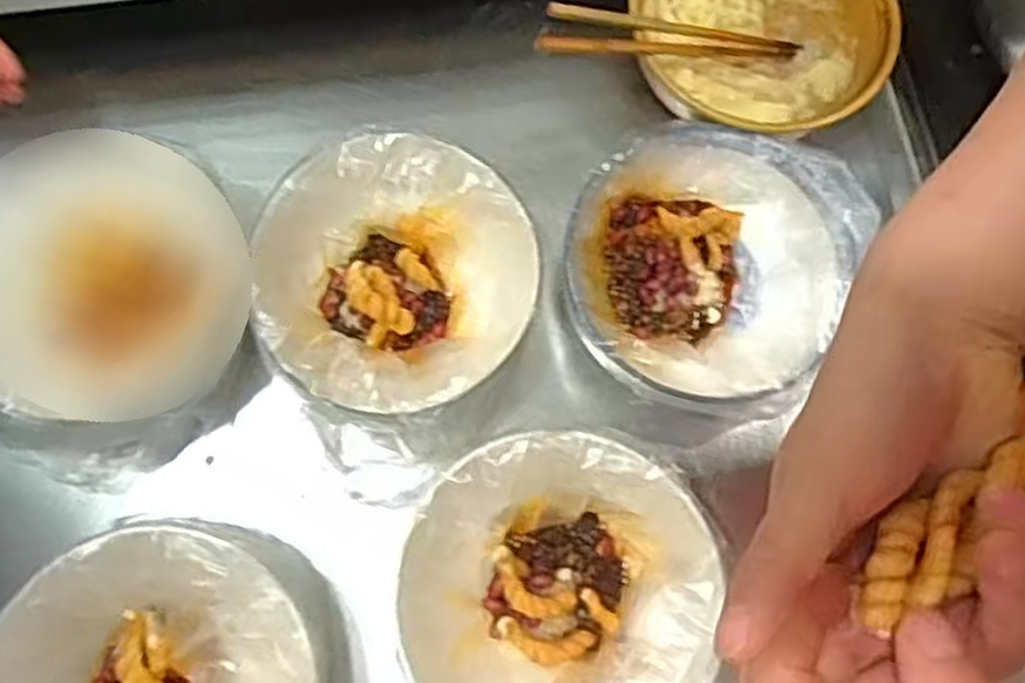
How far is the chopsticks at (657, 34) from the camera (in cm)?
61.5
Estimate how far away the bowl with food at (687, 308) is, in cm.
58.3
